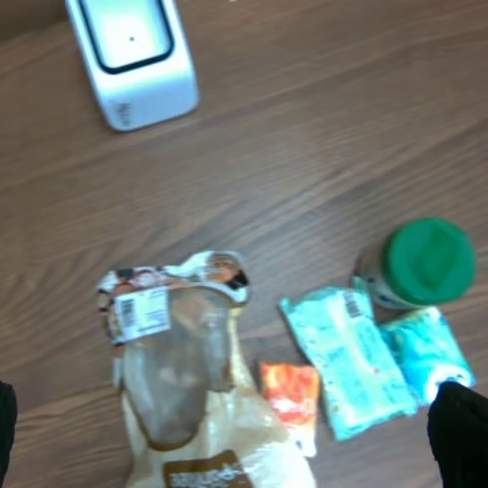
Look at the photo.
Operator: Which is shorter in length in real life, the jar or the white label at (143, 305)?
Options: the jar | the white label
Robot: the white label
Operator: Assuming the orange packet stays put, should the jar be carried down or up in the picture to reach it?
Options: down | up
Robot: down
Operator: camera frame: the location of the orange packet at (290, 381) relative to the white label at (143, 305), as left/right, up/down, forward/back distances?
Options: 12.5 centimetres right, 6.2 centimetres up and 0.9 centimetres back | 12.5 centimetres right, 6.2 centimetres down and 0.9 centimetres back | 12.5 centimetres left, 6.2 centimetres down and 0.9 centimetres back | 12.5 centimetres left, 6.2 centimetres up and 0.9 centimetres back
Robot: 12.5 centimetres right, 6.2 centimetres down and 0.9 centimetres back
